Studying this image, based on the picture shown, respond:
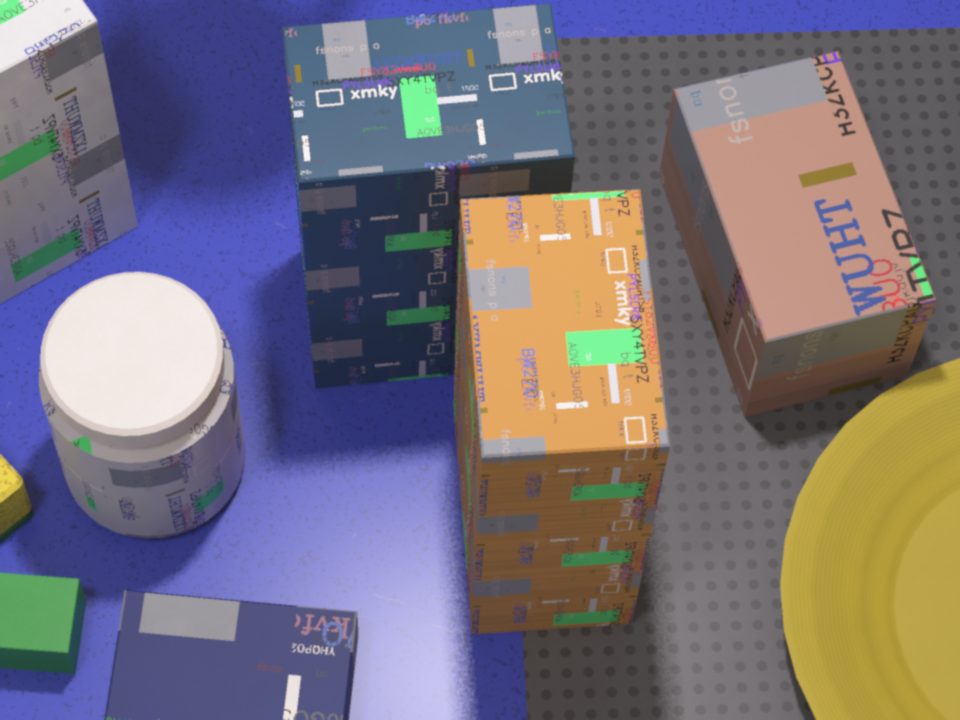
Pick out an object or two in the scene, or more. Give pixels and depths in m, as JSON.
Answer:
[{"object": "box", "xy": [556, 408], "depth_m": 0.881}]

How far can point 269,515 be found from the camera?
1.050m

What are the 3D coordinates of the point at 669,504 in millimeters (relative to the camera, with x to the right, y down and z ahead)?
(76, 58, 1056)

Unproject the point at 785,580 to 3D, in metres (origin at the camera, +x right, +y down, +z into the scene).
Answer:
(0.118, 0.085, 1.024)

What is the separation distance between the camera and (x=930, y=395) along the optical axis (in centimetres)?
106.2

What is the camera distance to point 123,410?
37.71 inches

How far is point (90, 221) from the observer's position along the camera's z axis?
1.077 metres

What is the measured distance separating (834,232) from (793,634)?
157 mm

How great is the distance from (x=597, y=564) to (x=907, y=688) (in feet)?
0.460

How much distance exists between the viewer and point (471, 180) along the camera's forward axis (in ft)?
3.060

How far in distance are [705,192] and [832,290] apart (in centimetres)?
6.7

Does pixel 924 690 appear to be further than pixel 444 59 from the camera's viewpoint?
Yes

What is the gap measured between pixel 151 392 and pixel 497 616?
0.161m

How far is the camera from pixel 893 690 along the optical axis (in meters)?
1.016

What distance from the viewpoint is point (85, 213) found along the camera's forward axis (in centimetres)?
106.9

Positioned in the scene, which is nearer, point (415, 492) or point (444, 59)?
point (444, 59)

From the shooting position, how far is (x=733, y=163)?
1042mm
